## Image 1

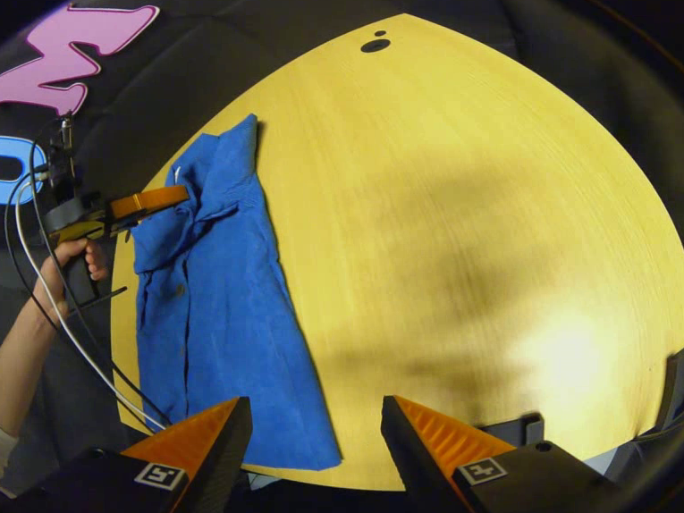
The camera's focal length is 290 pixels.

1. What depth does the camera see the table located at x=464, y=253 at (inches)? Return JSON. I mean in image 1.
{"value_in": 9}
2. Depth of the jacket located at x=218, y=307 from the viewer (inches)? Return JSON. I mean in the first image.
{"value_in": 13}
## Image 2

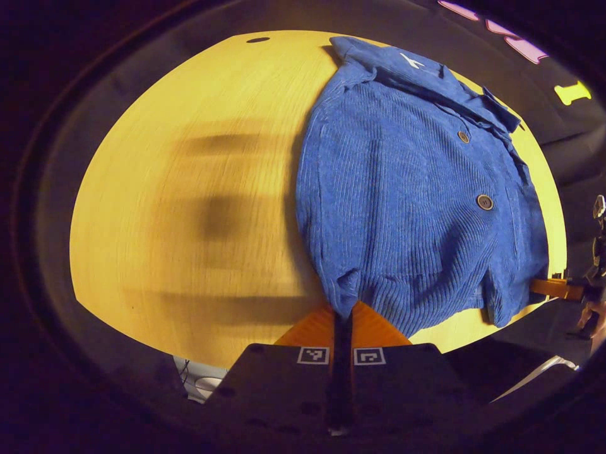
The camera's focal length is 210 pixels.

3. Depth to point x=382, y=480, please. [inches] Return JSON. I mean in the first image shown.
{"value_in": 7}
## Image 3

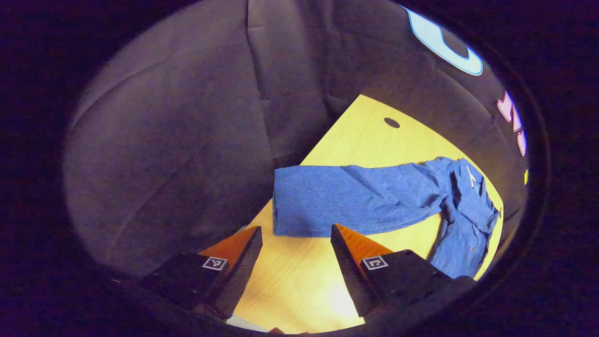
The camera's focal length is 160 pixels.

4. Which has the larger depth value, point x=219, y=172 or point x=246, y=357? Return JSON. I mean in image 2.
{"value": "point x=219, y=172"}
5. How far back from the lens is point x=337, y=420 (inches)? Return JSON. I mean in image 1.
{"value_in": 9}
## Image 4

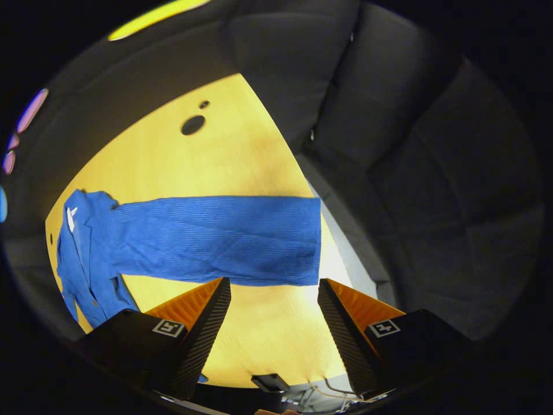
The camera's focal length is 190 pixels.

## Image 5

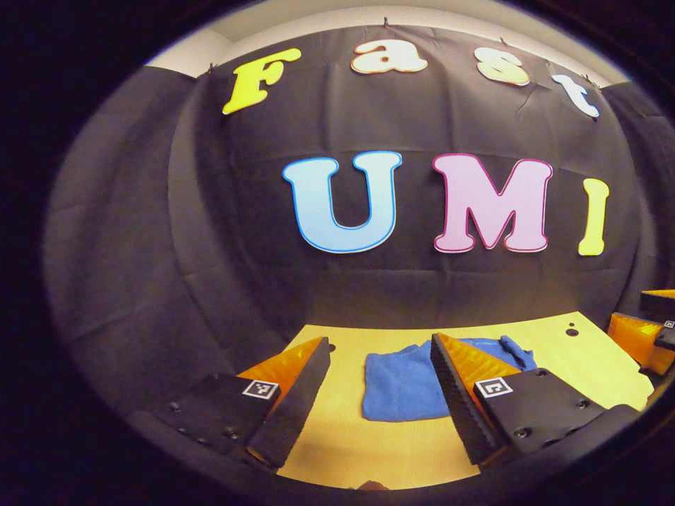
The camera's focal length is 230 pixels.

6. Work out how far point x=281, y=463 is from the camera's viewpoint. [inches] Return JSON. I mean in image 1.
{"value_in": 9}
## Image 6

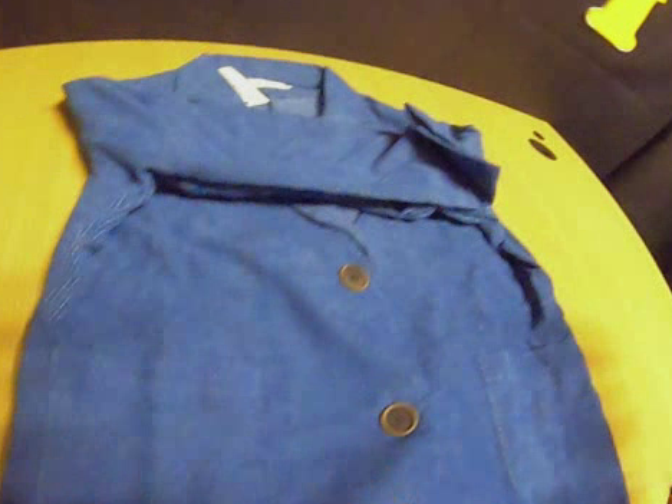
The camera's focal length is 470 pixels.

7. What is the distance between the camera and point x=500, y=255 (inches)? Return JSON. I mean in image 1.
{"value_in": 8}
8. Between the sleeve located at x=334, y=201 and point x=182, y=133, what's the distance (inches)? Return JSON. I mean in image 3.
{"value_in": 15}
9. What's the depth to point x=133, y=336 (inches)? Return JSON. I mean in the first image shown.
{"value_in": 21}
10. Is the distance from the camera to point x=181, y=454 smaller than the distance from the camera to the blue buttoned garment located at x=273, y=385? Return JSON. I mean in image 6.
{"value": true}
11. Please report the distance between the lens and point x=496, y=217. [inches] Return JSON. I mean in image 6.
{"value_in": 16}
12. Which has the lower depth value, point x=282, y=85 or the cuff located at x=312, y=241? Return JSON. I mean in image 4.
{"value": "cuff located at x=312, y=241"}
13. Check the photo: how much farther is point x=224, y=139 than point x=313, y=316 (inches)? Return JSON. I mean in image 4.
{"value_in": 3}
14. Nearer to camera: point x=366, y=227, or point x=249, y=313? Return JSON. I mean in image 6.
{"value": "point x=249, y=313"}
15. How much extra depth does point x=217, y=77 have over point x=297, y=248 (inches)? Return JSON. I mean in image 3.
{"value_in": 4}
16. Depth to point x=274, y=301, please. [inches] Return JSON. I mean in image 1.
{"value_in": 12}
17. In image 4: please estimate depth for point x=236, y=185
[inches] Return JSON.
{"value_in": 10}
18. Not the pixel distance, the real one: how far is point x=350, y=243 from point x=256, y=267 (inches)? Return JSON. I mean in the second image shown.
{"value_in": 3}
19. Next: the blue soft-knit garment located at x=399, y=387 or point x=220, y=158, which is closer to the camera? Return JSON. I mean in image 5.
{"value": "blue soft-knit garment located at x=399, y=387"}
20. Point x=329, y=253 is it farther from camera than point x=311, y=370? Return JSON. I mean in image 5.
{"value": true}
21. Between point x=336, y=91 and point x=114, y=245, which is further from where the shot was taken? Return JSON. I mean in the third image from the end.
{"value": "point x=336, y=91"}
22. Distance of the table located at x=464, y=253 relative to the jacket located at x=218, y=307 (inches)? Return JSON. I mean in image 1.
{"value_in": 12}
